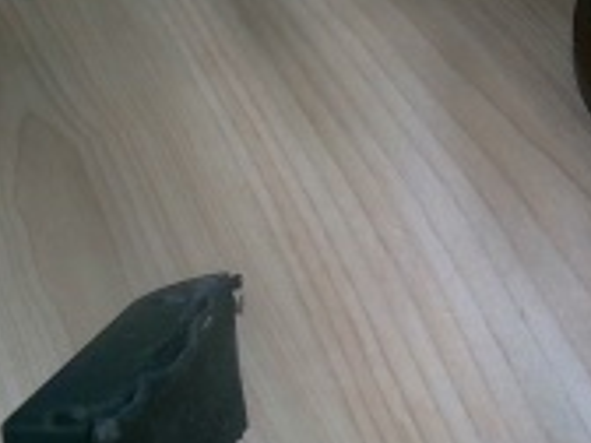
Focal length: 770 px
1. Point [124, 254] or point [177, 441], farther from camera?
Point [124, 254].
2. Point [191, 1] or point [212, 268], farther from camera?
Point [191, 1].
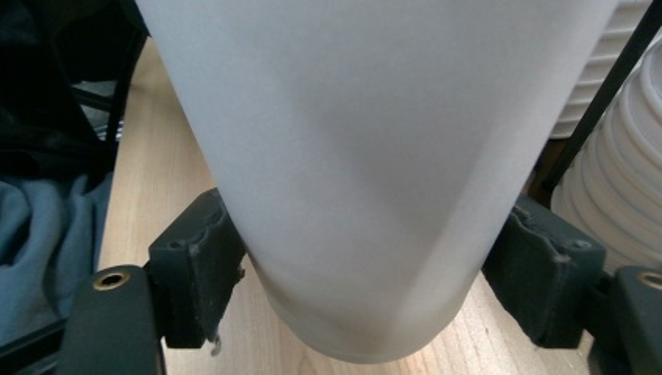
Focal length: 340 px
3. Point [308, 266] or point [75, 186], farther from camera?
Point [75, 186].
